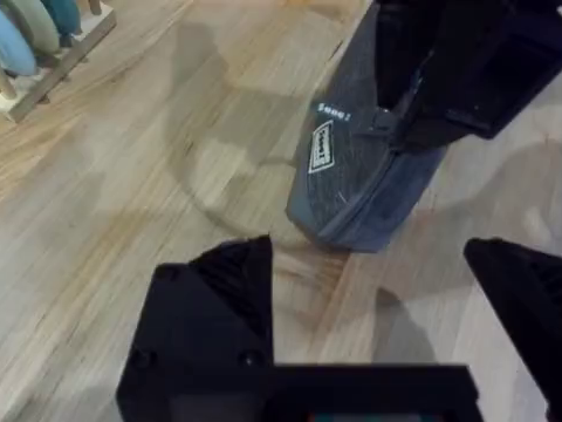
Need the farther of point (228, 156) and point (63, 298) from the camera. Answer: point (228, 156)
Give me the depth of point (105, 79). Answer: about 342mm
How far from the camera would you say point (514, 374) is? Answer: about 295mm
